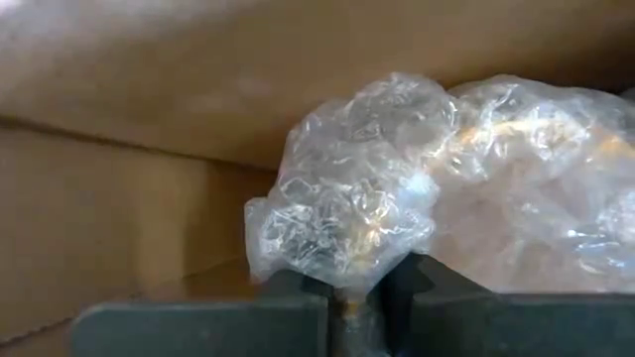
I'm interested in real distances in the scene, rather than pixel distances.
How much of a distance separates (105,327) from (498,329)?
0.139 feet

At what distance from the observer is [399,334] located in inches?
2.50

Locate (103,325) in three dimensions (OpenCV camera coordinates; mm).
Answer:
(-23, 15, 34)

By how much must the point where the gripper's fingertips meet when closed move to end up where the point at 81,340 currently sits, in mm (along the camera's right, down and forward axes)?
(-36, -1, -75)

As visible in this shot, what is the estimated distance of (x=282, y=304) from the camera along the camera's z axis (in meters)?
0.034

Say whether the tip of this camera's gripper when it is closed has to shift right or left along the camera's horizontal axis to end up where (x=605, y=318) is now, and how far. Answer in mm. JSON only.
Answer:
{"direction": "right", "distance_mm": 21}

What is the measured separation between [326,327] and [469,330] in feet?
0.062

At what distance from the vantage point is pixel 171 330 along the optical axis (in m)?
0.034

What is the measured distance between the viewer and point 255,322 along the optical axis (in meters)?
0.034

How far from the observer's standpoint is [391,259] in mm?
73

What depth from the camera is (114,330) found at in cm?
3.4

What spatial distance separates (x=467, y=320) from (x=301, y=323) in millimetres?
21

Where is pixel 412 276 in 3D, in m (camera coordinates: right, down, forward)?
(0.019, 0.019, 0.065)

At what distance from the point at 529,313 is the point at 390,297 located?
1.47 inches

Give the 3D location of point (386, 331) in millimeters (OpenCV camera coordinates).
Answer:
(16, 34, 73)

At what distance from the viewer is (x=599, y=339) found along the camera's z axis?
35 mm

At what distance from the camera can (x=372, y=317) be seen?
0.075 meters

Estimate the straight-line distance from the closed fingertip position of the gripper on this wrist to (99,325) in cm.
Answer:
8.2

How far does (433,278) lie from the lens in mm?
64

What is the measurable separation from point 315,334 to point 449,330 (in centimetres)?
2.1
